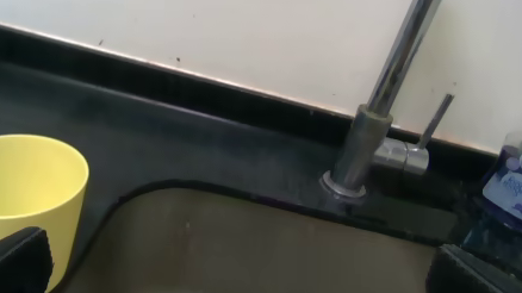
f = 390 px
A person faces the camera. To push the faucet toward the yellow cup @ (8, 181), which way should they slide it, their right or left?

Right.

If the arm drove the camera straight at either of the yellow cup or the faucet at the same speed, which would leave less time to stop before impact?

The yellow cup.

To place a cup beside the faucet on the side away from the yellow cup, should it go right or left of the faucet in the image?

Right.

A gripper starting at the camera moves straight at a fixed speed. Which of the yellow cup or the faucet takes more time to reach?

The faucet.

